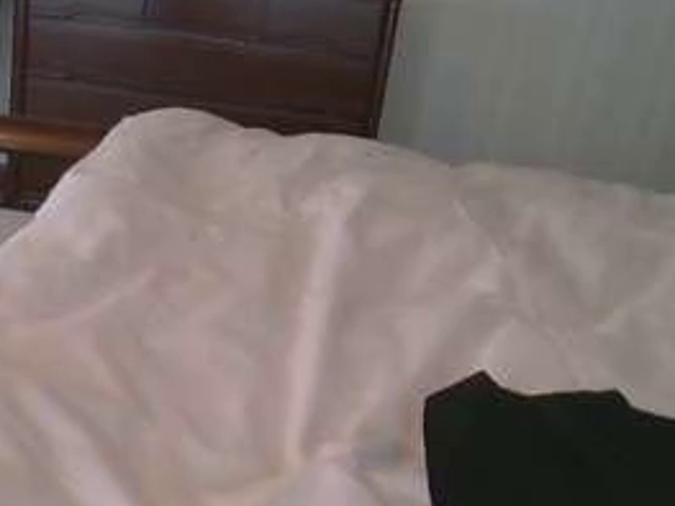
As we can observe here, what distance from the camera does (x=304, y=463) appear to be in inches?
22.10

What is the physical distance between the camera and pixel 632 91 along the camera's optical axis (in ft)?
12.307

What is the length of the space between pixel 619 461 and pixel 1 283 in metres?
0.436

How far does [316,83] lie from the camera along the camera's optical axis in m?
3.193

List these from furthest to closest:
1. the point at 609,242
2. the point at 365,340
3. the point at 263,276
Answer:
the point at 609,242, the point at 263,276, the point at 365,340

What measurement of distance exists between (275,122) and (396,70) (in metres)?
0.646

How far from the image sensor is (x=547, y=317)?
0.917 meters

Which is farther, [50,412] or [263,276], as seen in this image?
[263,276]

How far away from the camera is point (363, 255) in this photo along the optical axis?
3.311 feet

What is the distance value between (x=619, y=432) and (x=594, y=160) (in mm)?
3239

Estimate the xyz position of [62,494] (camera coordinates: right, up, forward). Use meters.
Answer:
(-0.130, -0.114, 0.462)

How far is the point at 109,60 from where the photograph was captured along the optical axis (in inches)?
123.34

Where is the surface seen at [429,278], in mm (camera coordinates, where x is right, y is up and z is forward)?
(84, -26, 974)

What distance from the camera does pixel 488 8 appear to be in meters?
3.650

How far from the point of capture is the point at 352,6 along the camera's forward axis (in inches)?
124.02

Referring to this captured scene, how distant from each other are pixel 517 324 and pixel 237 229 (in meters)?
0.317

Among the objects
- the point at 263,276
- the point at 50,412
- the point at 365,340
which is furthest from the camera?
the point at 263,276

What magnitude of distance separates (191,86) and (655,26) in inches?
63.09

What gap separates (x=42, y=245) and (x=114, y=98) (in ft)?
7.887

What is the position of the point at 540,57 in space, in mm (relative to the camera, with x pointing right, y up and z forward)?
(671, 648, 3704)

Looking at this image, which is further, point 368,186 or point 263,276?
point 368,186

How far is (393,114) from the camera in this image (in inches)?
146.43

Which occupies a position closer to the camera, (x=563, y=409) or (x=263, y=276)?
(x=563, y=409)
